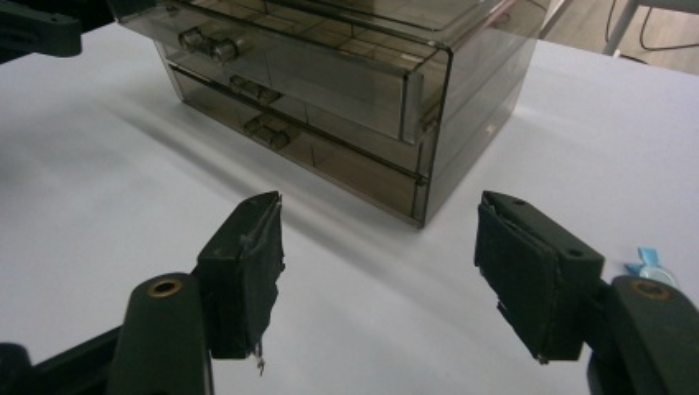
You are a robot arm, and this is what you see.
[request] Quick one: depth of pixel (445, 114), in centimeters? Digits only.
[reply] 14.5
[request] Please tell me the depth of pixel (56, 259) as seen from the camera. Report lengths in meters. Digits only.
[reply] 0.202
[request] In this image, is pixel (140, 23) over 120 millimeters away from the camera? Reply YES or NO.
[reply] YES
